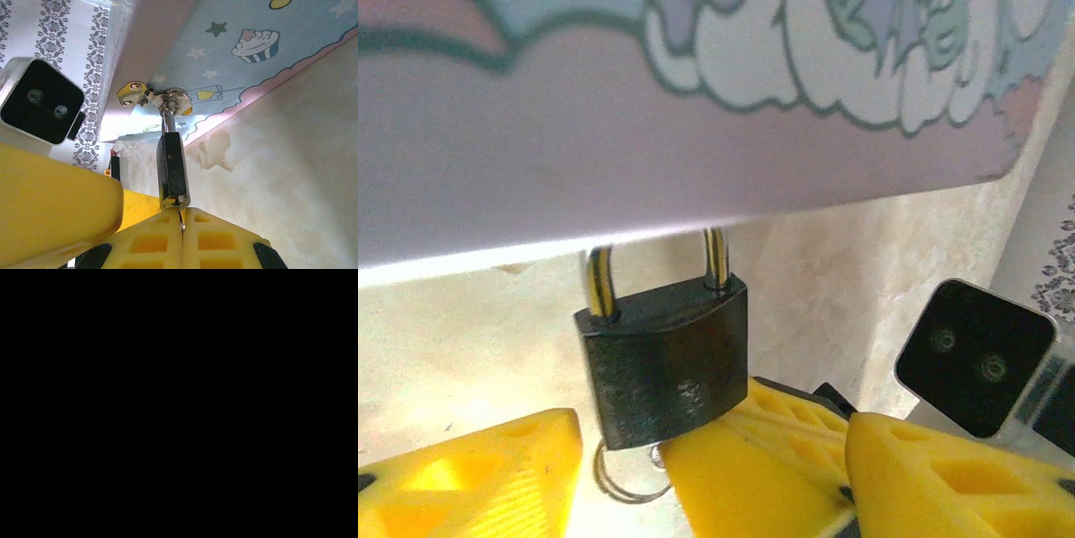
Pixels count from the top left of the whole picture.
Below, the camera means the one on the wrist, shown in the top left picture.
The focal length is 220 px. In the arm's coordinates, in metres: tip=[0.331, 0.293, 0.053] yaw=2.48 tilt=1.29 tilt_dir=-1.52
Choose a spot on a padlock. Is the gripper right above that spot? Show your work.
Padlock: at (172, 168)
Spot straight below the gripper: (257, 219)
Gap right in the image ≈ 0.007 m (as if seen from straight overhead; perspective puts the point's pixel left of the landing spot)
Gap up in the image ≈ 0.020 m
Image right, in the arm's axes = (cos(yaw), sin(yaw)) = (cos(2.48), sin(2.48)) = (-0.789, 0.614)
Image up, in the arm's axes = (-sin(yaw), cos(yaw)) = (-0.614, -0.789)
Move = gap right × image right + gap up × image up = 0.007 × (-0.789, 0.614) + 0.020 × (-0.614, -0.789) = (-0.018, -0.011) m
New position = tip + move = (0.331, 0.293) + (-0.018, -0.011) = (0.313, 0.282) m
Length of the move = √((-0.018)² + (-0.011)²) = 0.021 m
Lined up (within 0.02 m)? 0.021 ≥ 0.02, so no
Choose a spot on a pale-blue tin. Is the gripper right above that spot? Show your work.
Pale-blue tin: at (251, 56)
Spot straight below the gripper: (257, 219)
Gap right in the image ≈ 0.041 m (as if seen from straight overhead; perspective puts the point's pixel left of the landing spot)
Gap up in the image ≈ 0.058 m
Image right, in the arm's axes = (cos(yaw), sin(yaw)) = (cos(2.48), sin(2.48)) = (-0.789, 0.614)
Image up, in the arm's axes = (-sin(yaw), cos(yaw)) = (-0.614, -0.789)
Move = gap right × image right + gap up × image up = 0.041 × (-0.789, 0.614) + 0.058 × (-0.614, -0.789) = (-0.068, -0.021) m
New position = tip + move = (0.331, 0.293) + (-0.068, -0.021) = (0.263, 0.272) m
Length of the move = √((-0.068)² + (-0.021)²) = 0.071 m
Lined up (within 0.02 m)? 0.071 ≥ 0.02, so no
